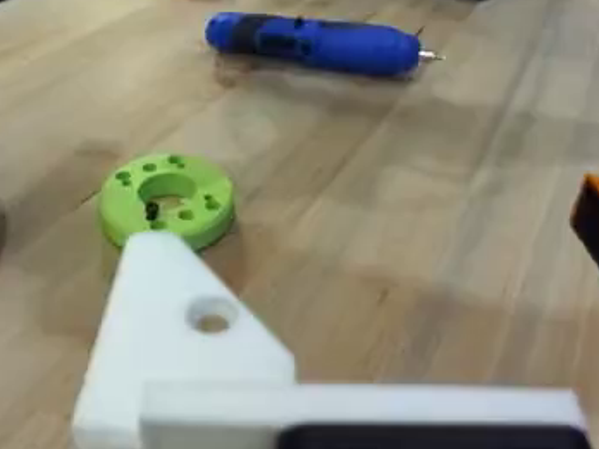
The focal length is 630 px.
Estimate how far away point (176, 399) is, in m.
0.122
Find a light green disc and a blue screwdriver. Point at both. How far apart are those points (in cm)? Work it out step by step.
Light green disc: pixel (162, 179), depth ≈ 42.9 cm
Blue screwdriver: pixel (353, 47), depth ≈ 57.7 cm
Gap in the image plane ≈ 18.8 cm
Depth gap = 57.7 − 42.9 = 14.8 cm
Total distance = √(gap in the image plane² + depth gap²) = √(18.8² + 14.8²) = 23.9 cm
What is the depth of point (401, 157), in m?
0.494
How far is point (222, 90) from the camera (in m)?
0.564
